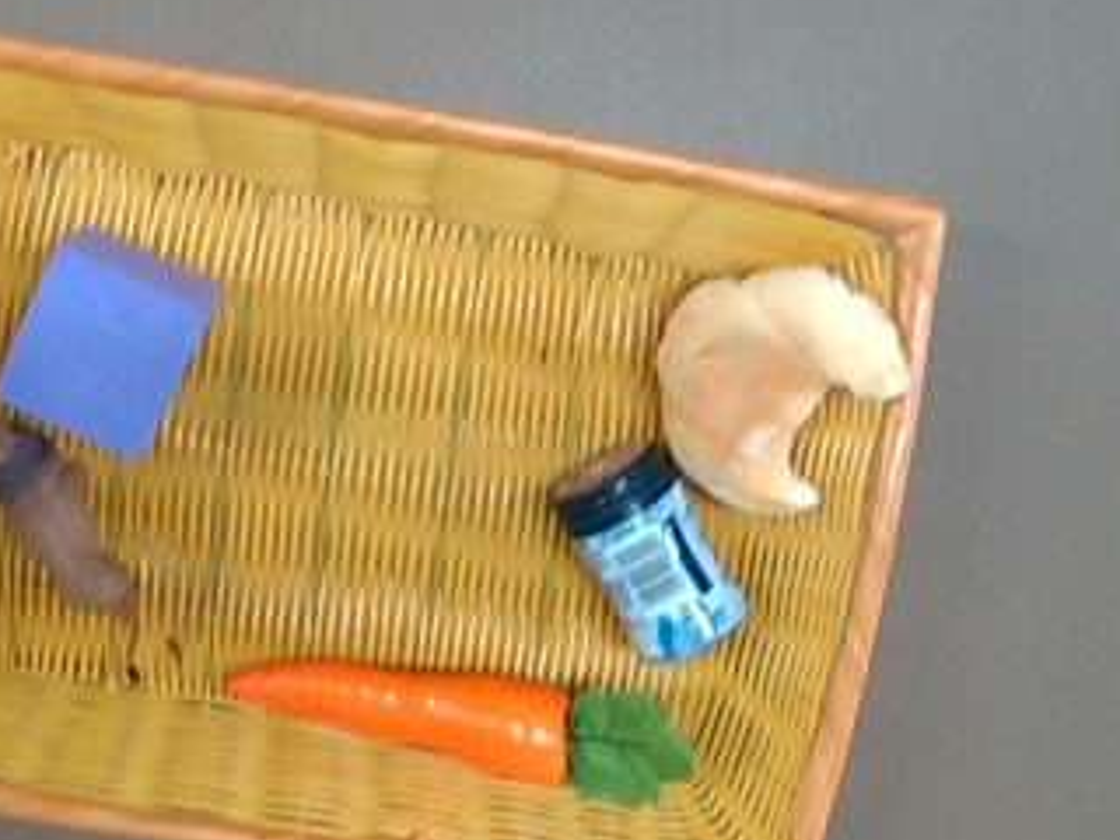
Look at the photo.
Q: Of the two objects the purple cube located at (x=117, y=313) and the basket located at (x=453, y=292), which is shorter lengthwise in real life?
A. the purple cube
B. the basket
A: A. the purple cube
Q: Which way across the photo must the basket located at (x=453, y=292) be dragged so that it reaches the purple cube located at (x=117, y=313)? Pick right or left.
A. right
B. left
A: B. left
